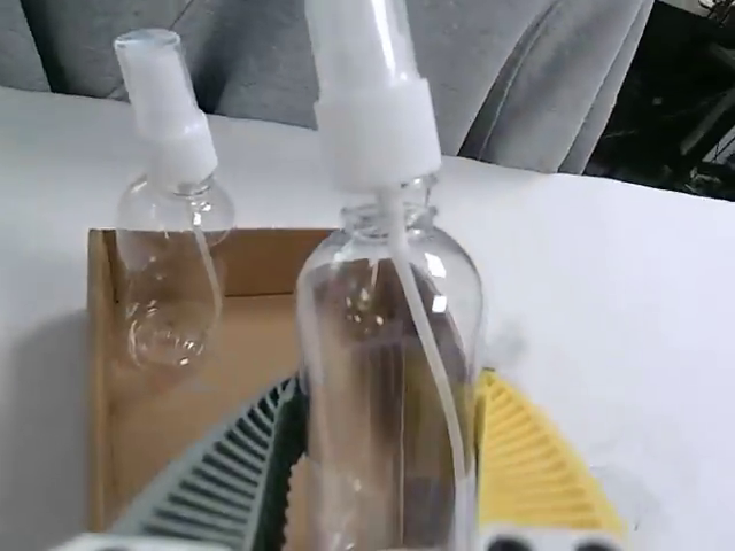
<question>Which is further into the scene, point [56, 32] or point [682, 98]?</question>
<answer>point [682, 98]</answer>
<question>In terms of depth, which comes first from the camera: point [674, 63] or point [520, 193]?</question>
<answer>point [520, 193]</answer>
<question>So how far away from us is point [223, 83] in this picture?</question>
<answer>423 mm</answer>
